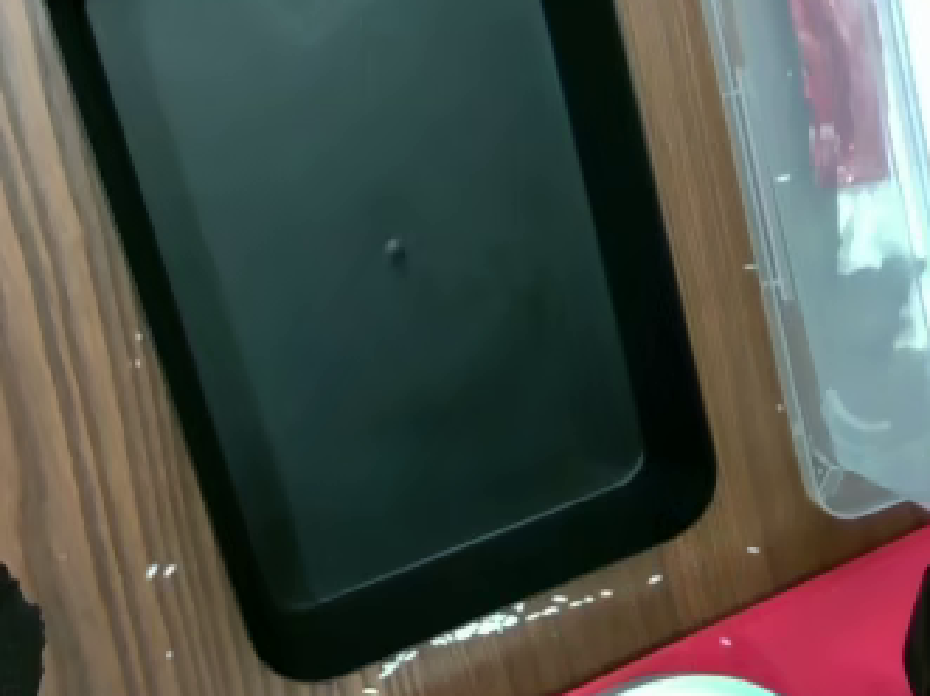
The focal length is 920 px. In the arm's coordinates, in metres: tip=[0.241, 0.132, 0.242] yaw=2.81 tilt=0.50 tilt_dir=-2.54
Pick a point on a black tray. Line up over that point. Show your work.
Black tray: at (332, 12)
Spot straight below the gripper: (254, 340)
Gap right in the picture ~ 0.029 m
Gap up in the picture ~ 0.123 m
Picture right, in the arm's axes = (cos(yaw), sin(yaw)) = (cos(2.81), sin(2.81)) = (-0.946, 0.326)
Picture up, in the arm's axes = (-sin(yaw), cos(yaw)) = (-0.326, -0.946)
Move = gap right * picture right + gap up * picture up = 0.029 * (-0.946, 0.326) + 0.123 * (-0.326, -0.946) = (-0.068, -0.107) m
Target = tip + move = (0.241, 0.132) + (-0.068, -0.107) = (0.173, 0.025) m
Length of the move = sqrt((-0.068)**2 + (-0.107)**2) = 0.127 m
Already lined up (within 0.02 m)? 0.127 >= 0.02, so no
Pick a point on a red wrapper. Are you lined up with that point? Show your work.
Red wrapper: at (844, 88)
Spot straight below the gripper: (254, 340)
Gap right in the picture ~ 0.246 m
Gap up in the picture ~ 0.105 m
Picture right, in the arm's axes = (cos(yaw), sin(yaw)) = (cos(2.81), sin(2.81)) = (-0.946, 0.326)
Picture up, in the arm's axes = (-sin(yaw), cos(yaw)) = (-0.326, -0.946)
Move = gap right * picture right + gap up * picture up = 0.246 * (-0.946, 0.326) + 0.105 * (-0.326, -0.946) = (-0.267, -0.019) m
Target = tip + move = (0.241, 0.132) + (-0.267, -0.019) = (-0.026, 0.113) m
Length of the move = sqrt((-0.267)**2 + (-0.019)**2) = 0.268 m
Lined up (within 0.02 m)? 0.268 >= 0.02, so no
